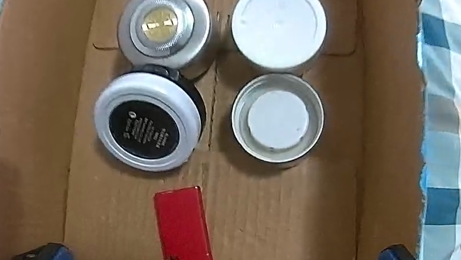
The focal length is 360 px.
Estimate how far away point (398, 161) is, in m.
0.190
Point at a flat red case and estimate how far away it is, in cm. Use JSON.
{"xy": [184, 242], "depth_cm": 28.0}
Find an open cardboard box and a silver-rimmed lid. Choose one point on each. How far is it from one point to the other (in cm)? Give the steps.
Open cardboard box: at (39, 61), depth: about 25.5 cm
Silver-rimmed lid: at (276, 125), depth: about 26.3 cm
Gap across the image: about 19.1 cm
Depth gap = 26.3 - 25.5 = 0.8 cm
Distance = sqrt(gap across the image^2 + depth gap^2) = sqrt(19.1^2 + 0.8^2) = 19.1 cm
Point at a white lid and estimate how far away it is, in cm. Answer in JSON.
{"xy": [279, 22], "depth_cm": 25.7}
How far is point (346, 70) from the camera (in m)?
0.284
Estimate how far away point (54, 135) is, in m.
0.283
